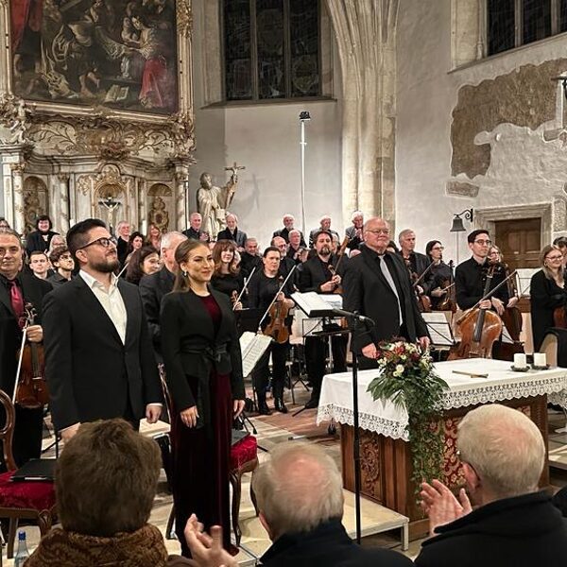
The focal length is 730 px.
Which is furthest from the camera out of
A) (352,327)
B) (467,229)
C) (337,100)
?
(337,100)

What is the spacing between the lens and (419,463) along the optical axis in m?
4.11

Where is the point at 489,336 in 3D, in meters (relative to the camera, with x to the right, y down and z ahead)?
(1.71, 0.44, 6.11)

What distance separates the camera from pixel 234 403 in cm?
382

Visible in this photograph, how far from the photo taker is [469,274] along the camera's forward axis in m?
6.77

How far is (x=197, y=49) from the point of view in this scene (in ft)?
55.5

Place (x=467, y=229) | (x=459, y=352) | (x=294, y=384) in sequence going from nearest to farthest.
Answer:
1. (x=459, y=352)
2. (x=294, y=384)
3. (x=467, y=229)

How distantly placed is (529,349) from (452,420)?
4.42m

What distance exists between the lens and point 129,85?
15078mm

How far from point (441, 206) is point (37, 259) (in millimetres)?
9323

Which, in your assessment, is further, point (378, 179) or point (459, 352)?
point (378, 179)

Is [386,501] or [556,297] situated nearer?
[386,501]

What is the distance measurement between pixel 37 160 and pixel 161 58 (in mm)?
3540

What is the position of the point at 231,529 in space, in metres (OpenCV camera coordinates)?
(-0.29, 1.40, 4.16)

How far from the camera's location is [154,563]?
62.1 inches

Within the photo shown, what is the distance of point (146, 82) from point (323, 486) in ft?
47.7

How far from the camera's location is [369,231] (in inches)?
201

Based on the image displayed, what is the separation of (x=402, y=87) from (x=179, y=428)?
1295 cm

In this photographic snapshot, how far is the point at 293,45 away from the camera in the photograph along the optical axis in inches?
674

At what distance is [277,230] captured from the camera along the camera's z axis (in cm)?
1669

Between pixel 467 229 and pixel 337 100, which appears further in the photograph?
pixel 337 100

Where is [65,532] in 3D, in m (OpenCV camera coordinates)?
(-0.46, 0.53, 1.55)

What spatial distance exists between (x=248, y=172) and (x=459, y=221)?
557cm
